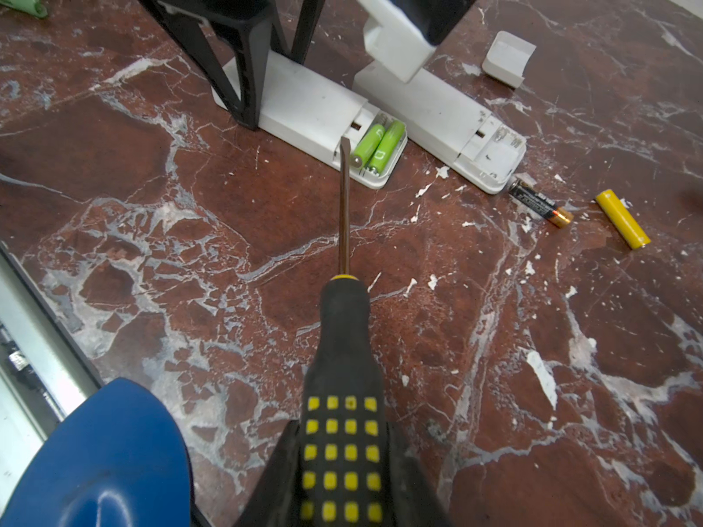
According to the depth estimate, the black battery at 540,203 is 20.9 cm from the camera.
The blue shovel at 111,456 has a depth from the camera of 11.1 cm.
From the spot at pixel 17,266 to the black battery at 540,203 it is 30.3 cm.
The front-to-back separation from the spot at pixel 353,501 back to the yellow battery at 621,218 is 15.5 cm.
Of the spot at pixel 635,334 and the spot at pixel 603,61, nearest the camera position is the spot at pixel 635,334.
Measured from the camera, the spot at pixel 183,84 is 20.4 cm away.
